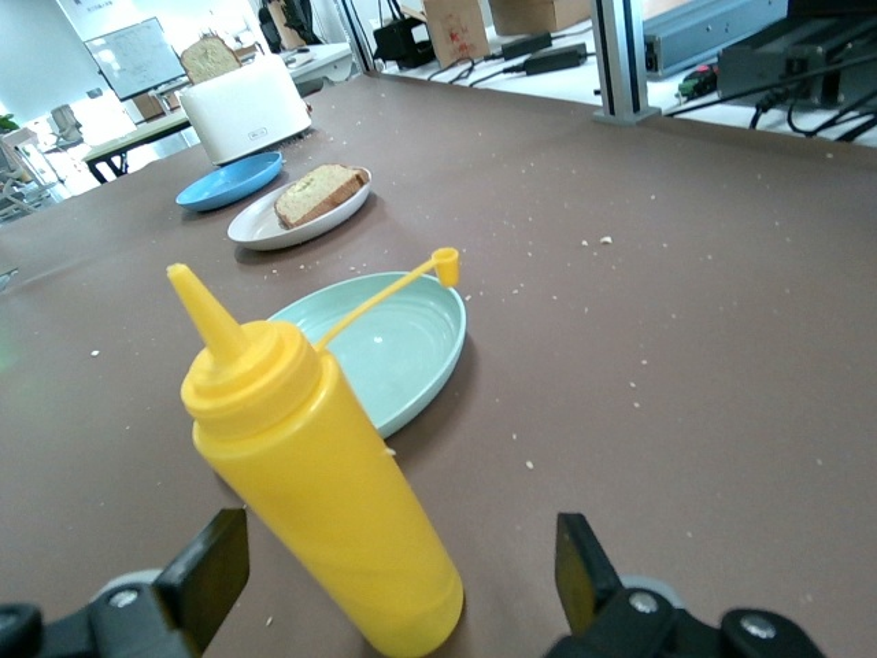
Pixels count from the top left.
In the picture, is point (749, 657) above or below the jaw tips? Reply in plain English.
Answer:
In the picture, point (749, 657) is below the jaw tips.
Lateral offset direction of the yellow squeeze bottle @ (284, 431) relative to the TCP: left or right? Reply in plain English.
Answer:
For alignment with the yellow squeeze bottle @ (284, 431), the direction of travel is left.
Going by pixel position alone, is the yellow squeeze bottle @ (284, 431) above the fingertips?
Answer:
Yes.
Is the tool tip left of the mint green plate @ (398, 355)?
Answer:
no
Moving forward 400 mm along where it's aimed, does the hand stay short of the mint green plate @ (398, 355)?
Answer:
no
